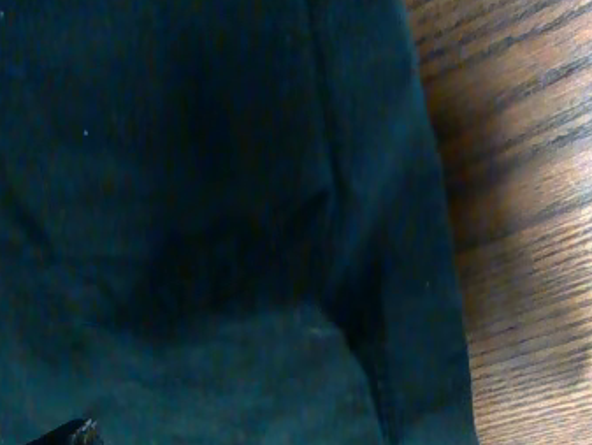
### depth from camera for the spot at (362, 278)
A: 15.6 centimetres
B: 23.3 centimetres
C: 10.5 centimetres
C

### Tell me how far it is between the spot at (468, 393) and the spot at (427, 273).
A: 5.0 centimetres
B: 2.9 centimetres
B

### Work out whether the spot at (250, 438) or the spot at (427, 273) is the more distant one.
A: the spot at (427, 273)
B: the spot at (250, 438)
B

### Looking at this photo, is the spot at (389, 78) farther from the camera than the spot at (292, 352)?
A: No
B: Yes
A

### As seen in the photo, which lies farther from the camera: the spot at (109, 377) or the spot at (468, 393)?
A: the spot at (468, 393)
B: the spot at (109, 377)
B

